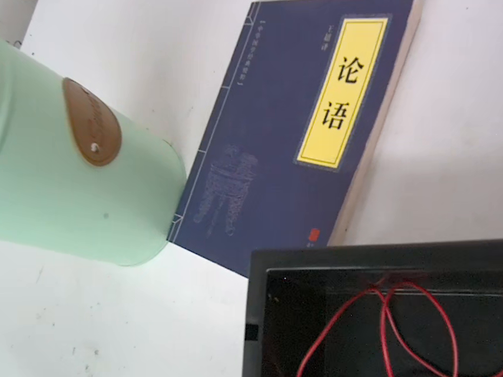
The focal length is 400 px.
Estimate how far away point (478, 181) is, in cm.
21.5
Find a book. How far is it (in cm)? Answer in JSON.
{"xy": [295, 122], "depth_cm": 26.4}
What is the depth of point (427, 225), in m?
0.223
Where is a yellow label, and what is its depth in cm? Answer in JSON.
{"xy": [334, 115], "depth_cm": 25.0}
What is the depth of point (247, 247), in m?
0.262
